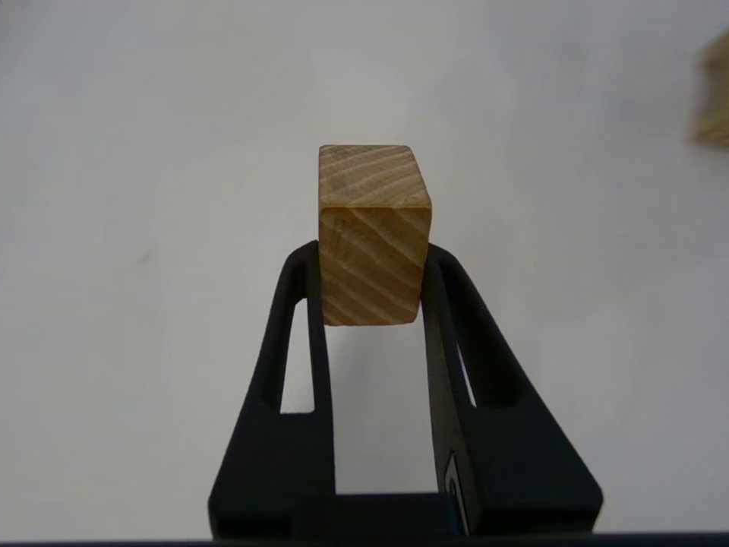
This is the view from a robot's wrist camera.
Does the camera see the rectangular building blocks near (375, 235) from a shorter distance than point (206, 291)?
Yes
Point (270, 447) vs point (554, 95): is the first one farther from the camera?
No
What is the depth value of point (528, 254)? No need to be exact.
28 centimetres
How far does the camera sit from point (590, 272)? No need to be exact.
28 centimetres
Please verify whether the lens is less than 10 centimetres from point (553, 366).
No
What depth does the camera see point (151, 200) at? No need to be exact.
27 centimetres
